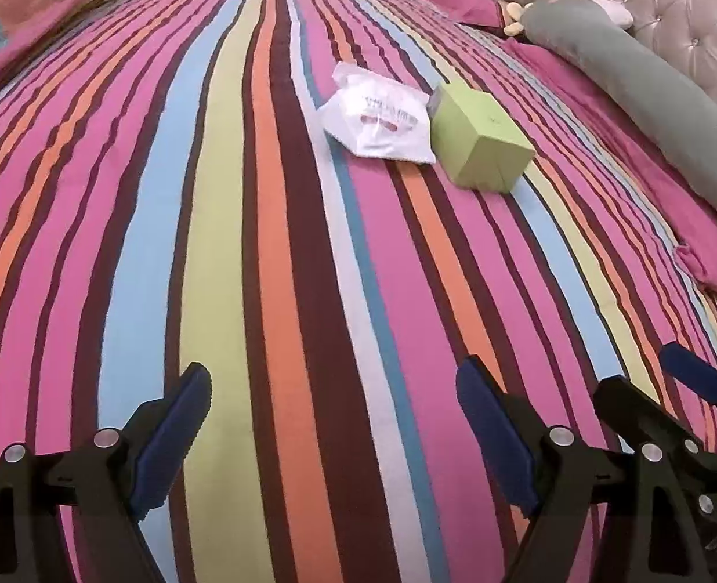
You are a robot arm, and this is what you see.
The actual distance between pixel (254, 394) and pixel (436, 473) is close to 85mm.
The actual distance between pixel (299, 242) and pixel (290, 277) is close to 24mm.
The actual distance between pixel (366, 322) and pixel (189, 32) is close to 436mm.
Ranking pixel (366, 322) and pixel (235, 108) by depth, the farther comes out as pixel (235, 108).
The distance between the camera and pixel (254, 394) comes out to 138mm.
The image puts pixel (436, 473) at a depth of 137mm.
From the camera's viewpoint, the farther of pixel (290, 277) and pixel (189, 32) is pixel (189, 32).
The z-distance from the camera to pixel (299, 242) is 187mm.
